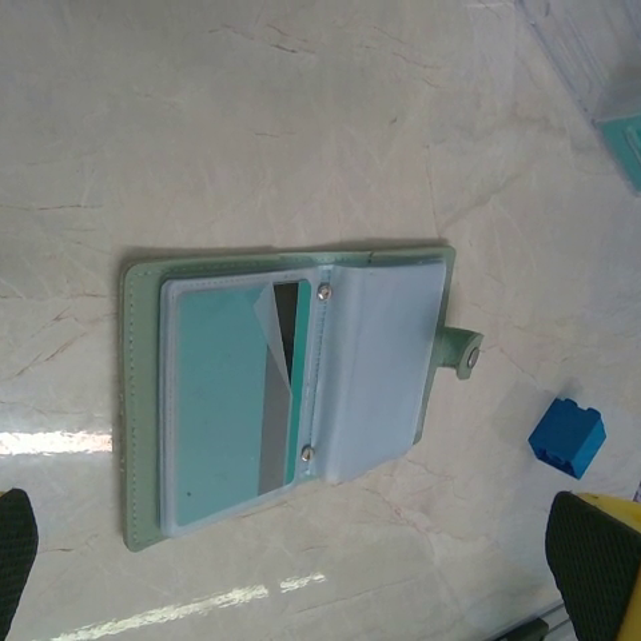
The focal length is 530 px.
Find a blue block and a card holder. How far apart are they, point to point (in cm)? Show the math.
Blue block: pixel (568, 437), depth ≈ 35.4 cm
Card holder: pixel (277, 370), depth ≈ 19.4 cm
Gap in the image plane ≈ 20.5 cm
Depth gap = 35.4 − 19.4 = 16.0 cm
Distance = √(gap in the image plane² + depth gap²) = √(20.5² + 16.0²) = 26.0 cm
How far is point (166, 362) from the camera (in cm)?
16.6
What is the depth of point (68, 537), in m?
0.174
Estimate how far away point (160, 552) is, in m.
0.200
